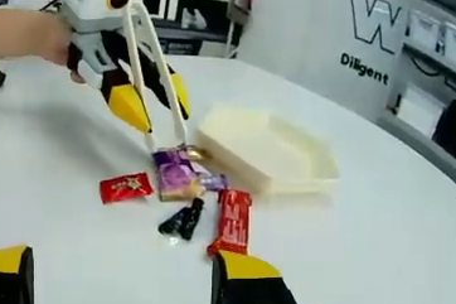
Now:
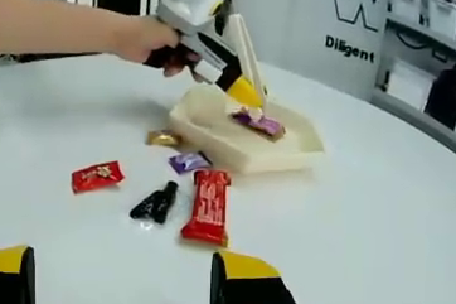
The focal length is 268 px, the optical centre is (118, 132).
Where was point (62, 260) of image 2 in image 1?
[92, 273]
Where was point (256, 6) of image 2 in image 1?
[275, 17]
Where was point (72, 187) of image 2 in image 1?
[100, 197]
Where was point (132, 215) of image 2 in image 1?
[161, 230]
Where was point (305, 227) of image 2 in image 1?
[317, 252]
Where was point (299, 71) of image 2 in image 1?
[312, 86]
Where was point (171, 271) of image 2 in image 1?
[197, 289]
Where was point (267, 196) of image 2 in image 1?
[285, 218]
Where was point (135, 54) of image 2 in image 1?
moved
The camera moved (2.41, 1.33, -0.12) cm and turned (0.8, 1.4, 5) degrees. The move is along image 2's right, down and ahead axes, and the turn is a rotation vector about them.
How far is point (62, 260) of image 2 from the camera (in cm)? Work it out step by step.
Match in image 1: (92, 273)
Lens distortion: too large to triangulate
Depth ≈ 16.0 cm
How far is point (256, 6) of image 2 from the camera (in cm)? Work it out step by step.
Match in image 1: (275, 17)
Lens distortion: too large to triangulate
Depth ≈ 210.3 cm
